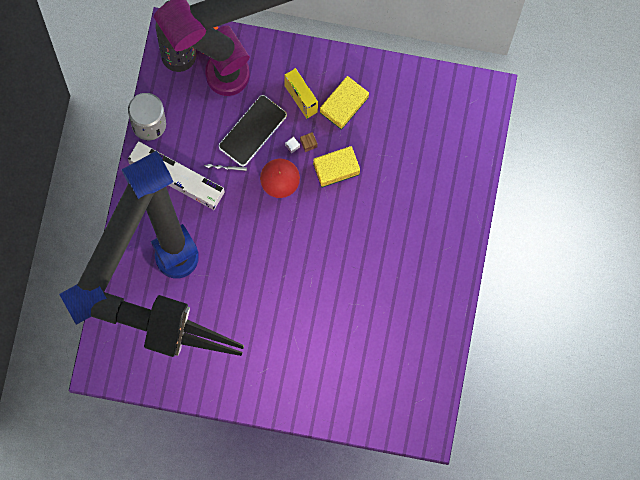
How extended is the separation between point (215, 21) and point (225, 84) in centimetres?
43.9

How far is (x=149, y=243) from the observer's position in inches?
167.96

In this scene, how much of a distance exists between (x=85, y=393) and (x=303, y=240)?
1.824 ft

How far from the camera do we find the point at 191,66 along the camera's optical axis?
4357 mm

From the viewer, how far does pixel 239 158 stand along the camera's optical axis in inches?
169.42

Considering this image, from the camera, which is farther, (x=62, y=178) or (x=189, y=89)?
(x=62, y=178)

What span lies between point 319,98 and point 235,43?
10.58 inches

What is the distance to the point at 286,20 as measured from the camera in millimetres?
5276

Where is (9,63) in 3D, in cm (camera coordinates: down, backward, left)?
(-37.9, -435.1, 66.6)

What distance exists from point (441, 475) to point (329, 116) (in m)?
1.13

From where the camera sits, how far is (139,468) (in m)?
5.00

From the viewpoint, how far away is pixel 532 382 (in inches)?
199.43

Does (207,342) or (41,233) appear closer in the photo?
(207,342)

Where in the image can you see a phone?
(252, 130)

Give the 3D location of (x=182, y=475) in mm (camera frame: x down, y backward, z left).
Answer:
(581, -4999, 339)

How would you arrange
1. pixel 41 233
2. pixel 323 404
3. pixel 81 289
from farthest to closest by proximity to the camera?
1. pixel 41 233
2. pixel 323 404
3. pixel 81 289

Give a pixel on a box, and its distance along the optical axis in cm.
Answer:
(301, 93), 426.3 cm

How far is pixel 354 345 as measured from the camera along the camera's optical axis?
4.22 meters

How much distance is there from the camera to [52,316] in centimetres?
508.6
